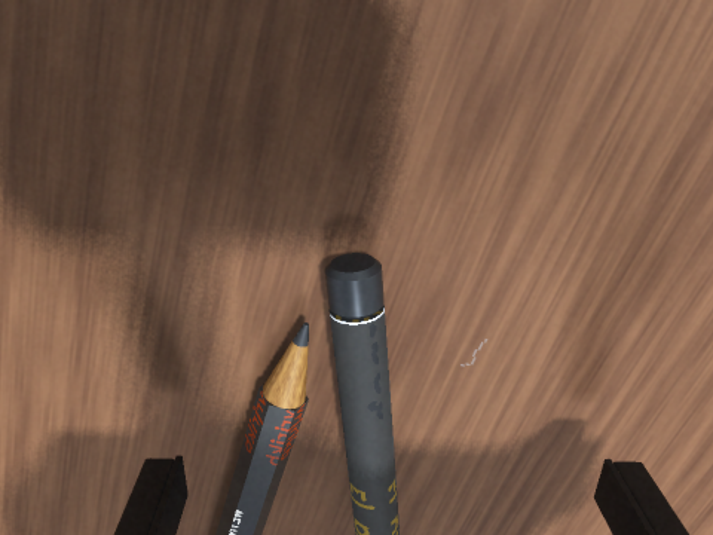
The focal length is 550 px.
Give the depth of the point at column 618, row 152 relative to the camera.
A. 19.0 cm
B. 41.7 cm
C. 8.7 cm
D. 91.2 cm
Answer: C.
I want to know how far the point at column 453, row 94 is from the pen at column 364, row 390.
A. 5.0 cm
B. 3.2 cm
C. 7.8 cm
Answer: A.
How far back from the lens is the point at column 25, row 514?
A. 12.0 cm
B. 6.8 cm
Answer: A.
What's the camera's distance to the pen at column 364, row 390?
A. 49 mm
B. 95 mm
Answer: B.
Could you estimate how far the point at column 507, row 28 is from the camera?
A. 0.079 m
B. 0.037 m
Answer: A.
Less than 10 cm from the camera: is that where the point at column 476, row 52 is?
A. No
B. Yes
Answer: B.
